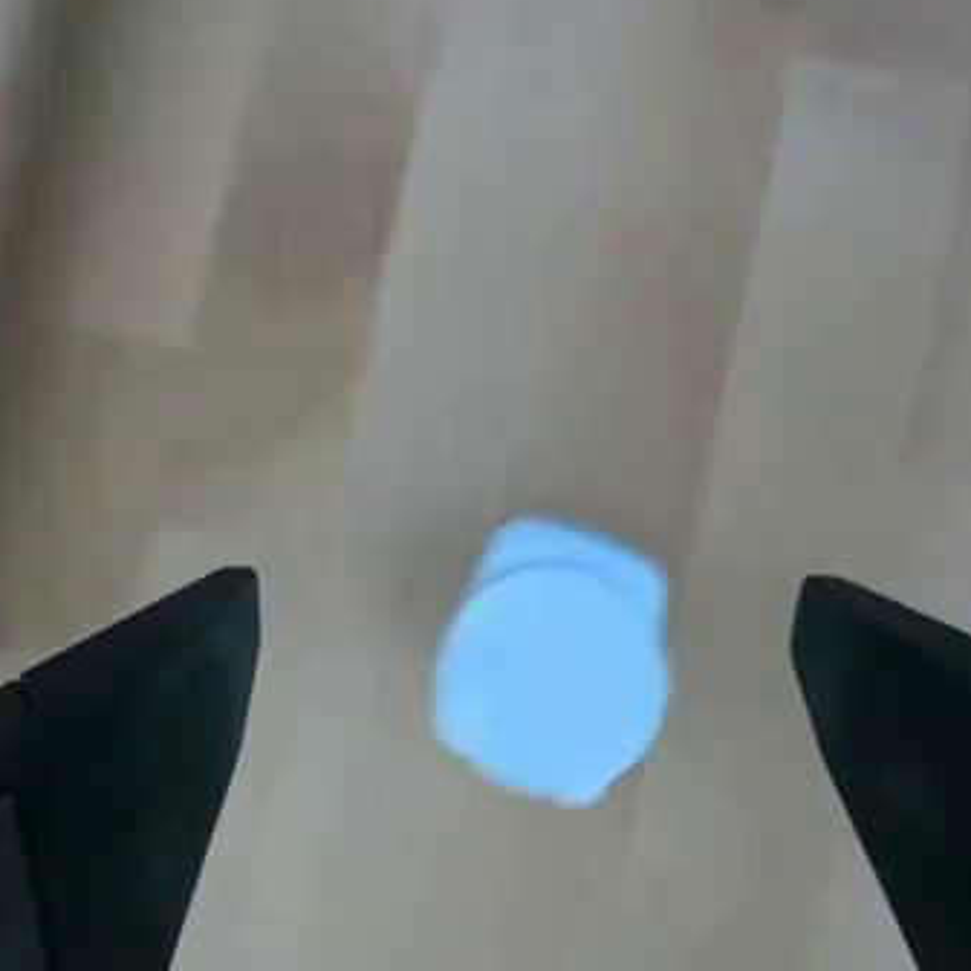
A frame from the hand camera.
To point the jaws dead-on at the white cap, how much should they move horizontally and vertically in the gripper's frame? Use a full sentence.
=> The move is 9 millimetres to the right and 31 millimetres down.
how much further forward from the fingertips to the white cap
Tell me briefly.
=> 41 millimetres along the approach axis.
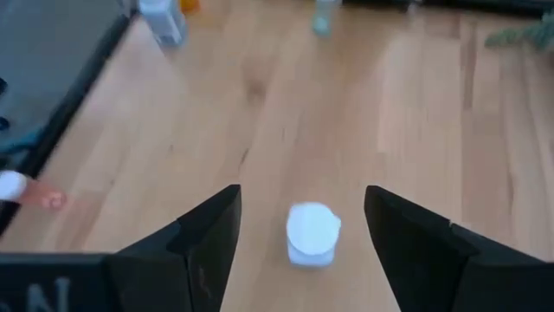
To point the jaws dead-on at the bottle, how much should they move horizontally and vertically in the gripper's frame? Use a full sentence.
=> The move is 16 millimetres to the right and 71 millimetres down.
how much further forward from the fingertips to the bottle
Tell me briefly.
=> 76 millimetres along the approach axis.
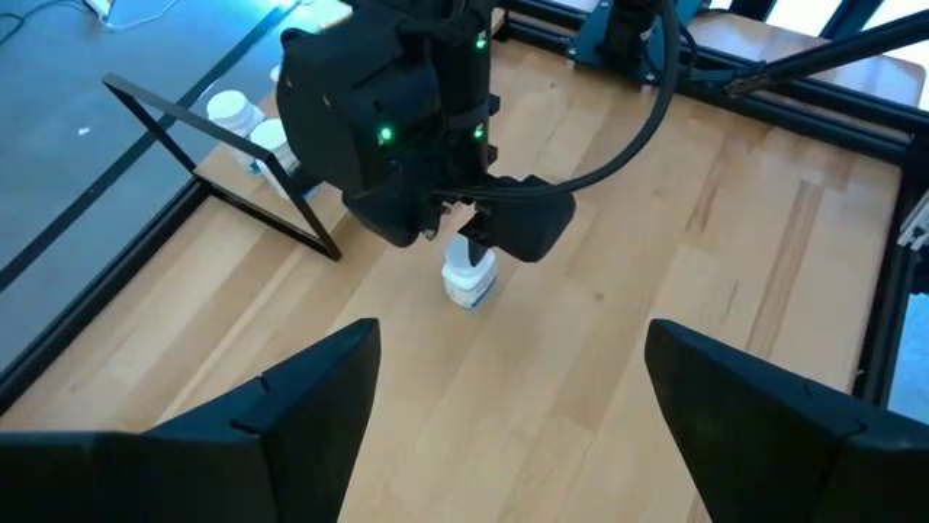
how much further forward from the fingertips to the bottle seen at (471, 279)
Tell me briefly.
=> 307 millimetres along the approach axis.
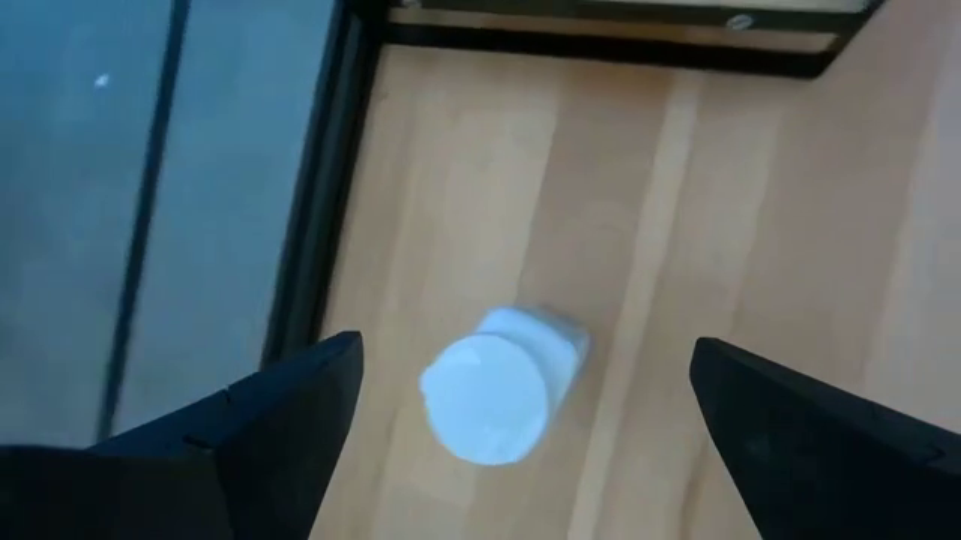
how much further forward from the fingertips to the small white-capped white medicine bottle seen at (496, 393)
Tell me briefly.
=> 25 millimetres along the approach axis.
